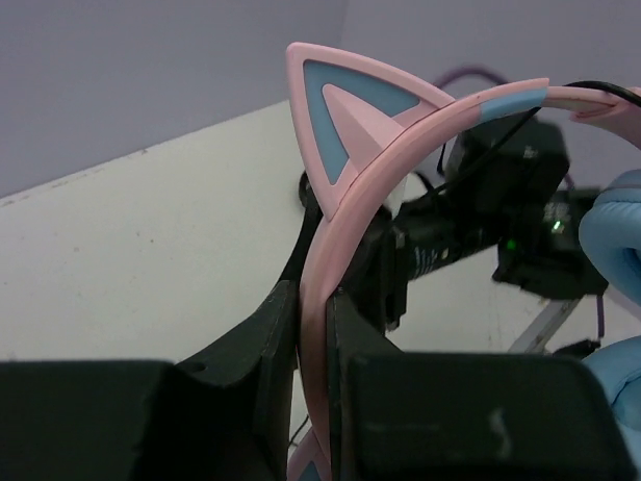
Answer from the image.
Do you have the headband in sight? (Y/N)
Y
